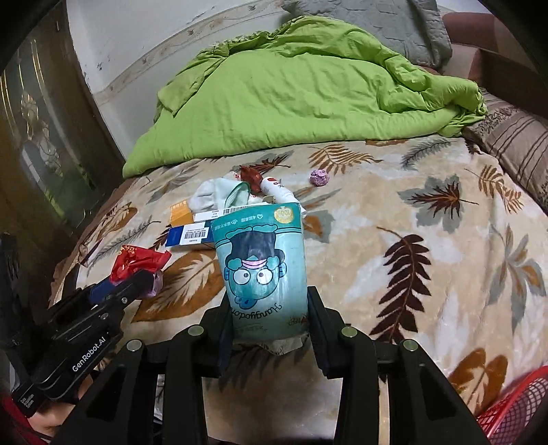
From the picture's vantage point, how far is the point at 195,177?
0.495 m

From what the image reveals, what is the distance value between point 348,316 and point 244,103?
1.952 ft

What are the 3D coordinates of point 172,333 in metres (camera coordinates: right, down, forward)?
(-0.115, 0.115, 0.209)

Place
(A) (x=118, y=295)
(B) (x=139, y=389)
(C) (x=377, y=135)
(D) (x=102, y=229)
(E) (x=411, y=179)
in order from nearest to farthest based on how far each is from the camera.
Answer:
(B) (x=139, y=389), (A) (x=118, y=295), (E) (x=411, y=179), (C) (x=377, y=135), (D) (x=102, y=229)

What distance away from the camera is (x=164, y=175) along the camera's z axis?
580 millimetres

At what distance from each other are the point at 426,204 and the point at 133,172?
0.885m

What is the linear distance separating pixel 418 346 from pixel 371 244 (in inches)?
7.11

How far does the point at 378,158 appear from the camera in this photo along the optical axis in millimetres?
365

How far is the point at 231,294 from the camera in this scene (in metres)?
0.101

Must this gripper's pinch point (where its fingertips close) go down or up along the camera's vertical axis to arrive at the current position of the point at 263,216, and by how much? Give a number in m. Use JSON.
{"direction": "up", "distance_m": 0.047}

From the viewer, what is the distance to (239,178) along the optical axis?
13.72 inches

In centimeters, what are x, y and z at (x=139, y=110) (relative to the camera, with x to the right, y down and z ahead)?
(-73.9, -71.1, 85.1)

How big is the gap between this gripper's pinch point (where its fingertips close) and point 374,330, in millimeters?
110

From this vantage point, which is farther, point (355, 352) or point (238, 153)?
point (238, 153)

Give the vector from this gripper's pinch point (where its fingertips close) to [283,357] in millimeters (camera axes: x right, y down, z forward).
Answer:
(11, 72, 38)

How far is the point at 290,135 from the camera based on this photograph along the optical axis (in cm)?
48.2

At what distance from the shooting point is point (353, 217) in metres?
0.268

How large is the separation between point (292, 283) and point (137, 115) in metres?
1.306

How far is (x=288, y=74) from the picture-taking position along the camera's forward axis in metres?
0.498

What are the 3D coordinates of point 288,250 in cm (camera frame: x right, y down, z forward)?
(0.9, 0.7, 10.5)

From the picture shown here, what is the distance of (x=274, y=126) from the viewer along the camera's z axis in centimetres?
50.0

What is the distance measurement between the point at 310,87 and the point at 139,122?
999 millimetres

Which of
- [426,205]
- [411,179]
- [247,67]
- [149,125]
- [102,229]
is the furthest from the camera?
[149,125]

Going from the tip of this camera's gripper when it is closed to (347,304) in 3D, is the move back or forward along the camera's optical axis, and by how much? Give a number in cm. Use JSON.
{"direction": "forward", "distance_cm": 5.8}

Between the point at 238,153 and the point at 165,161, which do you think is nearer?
the point at 238,153

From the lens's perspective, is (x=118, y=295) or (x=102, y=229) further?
(x=102, y=229)

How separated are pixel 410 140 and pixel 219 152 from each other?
20.30 inches
